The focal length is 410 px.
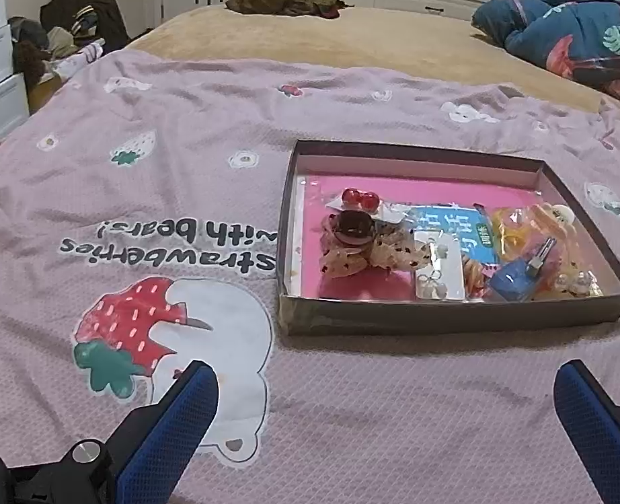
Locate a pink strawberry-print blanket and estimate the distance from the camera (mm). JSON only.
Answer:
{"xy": [48, 242], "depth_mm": 347}

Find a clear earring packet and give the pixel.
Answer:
(438, 272)

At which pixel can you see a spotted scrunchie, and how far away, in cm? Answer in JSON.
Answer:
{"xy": [378, 249], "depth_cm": 32.0}

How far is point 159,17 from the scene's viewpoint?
288.0 cm

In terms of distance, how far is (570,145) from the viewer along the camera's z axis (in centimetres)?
55.0

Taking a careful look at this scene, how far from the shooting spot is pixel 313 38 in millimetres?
1001

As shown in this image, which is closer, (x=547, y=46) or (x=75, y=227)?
(x=75, y=227)

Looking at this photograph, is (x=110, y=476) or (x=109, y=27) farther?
(x=109, y=27)

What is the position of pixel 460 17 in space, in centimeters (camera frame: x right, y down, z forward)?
(93.6, -157.4, 230.7)

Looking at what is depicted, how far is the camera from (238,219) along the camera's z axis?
38.4 centimetres

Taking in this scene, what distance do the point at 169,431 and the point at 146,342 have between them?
0.207 metres

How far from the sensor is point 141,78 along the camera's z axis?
26.10 inches

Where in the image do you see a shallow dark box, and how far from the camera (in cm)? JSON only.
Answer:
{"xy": [452, 321], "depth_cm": 28.1}

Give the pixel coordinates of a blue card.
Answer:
[452, 225]

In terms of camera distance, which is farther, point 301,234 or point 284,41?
point 284,41

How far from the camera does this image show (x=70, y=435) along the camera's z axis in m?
0.215

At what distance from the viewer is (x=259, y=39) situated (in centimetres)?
96.5

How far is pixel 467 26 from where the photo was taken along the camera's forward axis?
145.6 centimetres

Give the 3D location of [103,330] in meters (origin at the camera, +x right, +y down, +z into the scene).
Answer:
(-0.157, 0.057, 0.279)

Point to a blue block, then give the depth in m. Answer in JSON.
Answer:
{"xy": [512, 279], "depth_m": 0.304}

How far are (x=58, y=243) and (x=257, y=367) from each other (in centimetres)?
23.8

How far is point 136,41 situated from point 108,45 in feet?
3.545

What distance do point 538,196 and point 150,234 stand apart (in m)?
0.435
